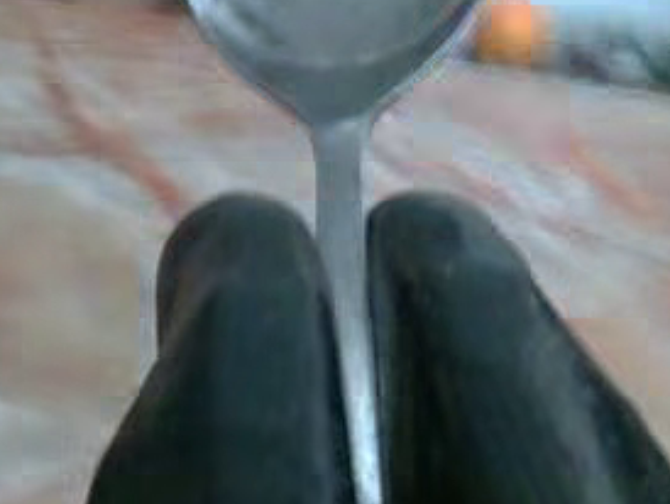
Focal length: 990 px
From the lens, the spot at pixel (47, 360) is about 33.7 centimetres away.
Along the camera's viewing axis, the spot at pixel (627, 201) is 58.1 centimetres out.
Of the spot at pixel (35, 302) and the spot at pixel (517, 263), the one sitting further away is the spot at pixel (35, 302).
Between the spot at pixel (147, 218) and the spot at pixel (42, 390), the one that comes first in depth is the spot at pixel (42, 390).
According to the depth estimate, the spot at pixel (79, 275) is 39.6 centimetres from the camera.
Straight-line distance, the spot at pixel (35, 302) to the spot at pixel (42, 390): 6.1 centimetres.
